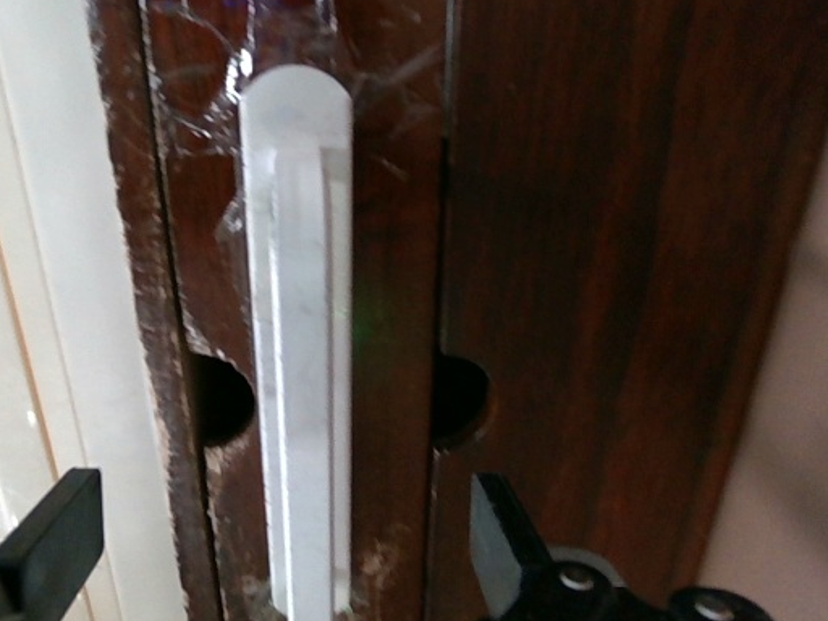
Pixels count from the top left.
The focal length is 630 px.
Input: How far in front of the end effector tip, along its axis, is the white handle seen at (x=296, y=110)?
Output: 0.7 in along the approach axis.
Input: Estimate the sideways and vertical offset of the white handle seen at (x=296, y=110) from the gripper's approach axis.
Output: Move 0.1 in to the right and 3.4 in up.
